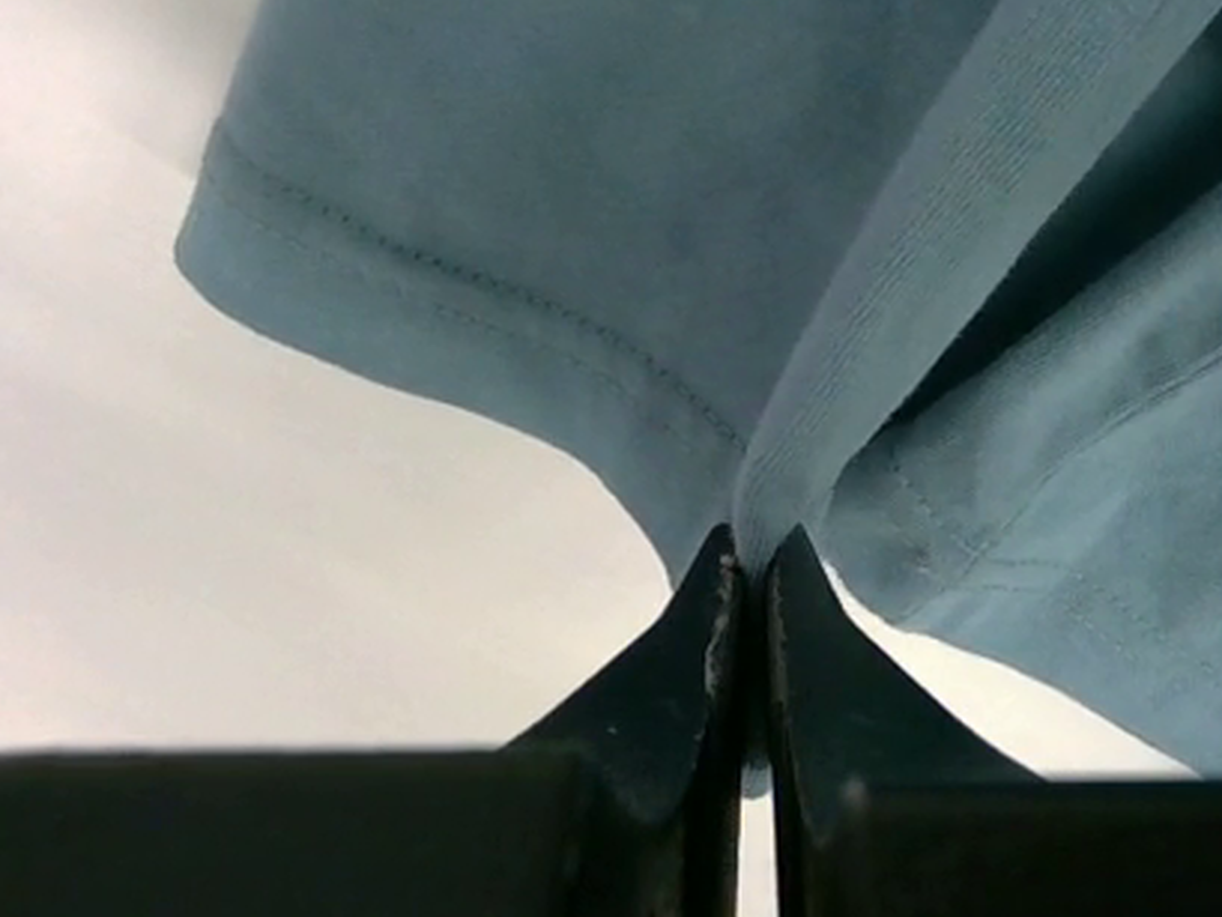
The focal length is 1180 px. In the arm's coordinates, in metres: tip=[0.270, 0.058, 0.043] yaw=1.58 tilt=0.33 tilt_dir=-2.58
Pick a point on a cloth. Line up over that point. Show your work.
Cloth: at (778, 461)
Going straight down, the gripper lands at: (794, 399)
Gap right in the picture ≈ 0.003 m
Gap up in the picture ≈ 0.011 m (as if seen from straight overhead; perspective puts the point's pixel below the landing spot)
Picture right, in the arm's axes = (cos(yaw), sin(yaw)) = (cos(1.58), sin(1.58)) = (-0.009, 1.000)
Picture up, in the arm's axes = (-sin(yaw), cos(yaw)) = (-1.000, -0.009)
Move = gap right × picture right + gap up × picture up = 0.003 × (-0.009, 1.000) + 0.011 × (-1.000, -0.009) = (-0.011, 0.003) m
Goal = tip + move = (0.270, 0.058) + (-0.011, 0.003) = (0.259, 0.061) m
Length of the move = √((-0.011)² + 0.003²) = 0.011 m
Already lined up (within 0.02 m)? 0.011 < 0.02, so yes
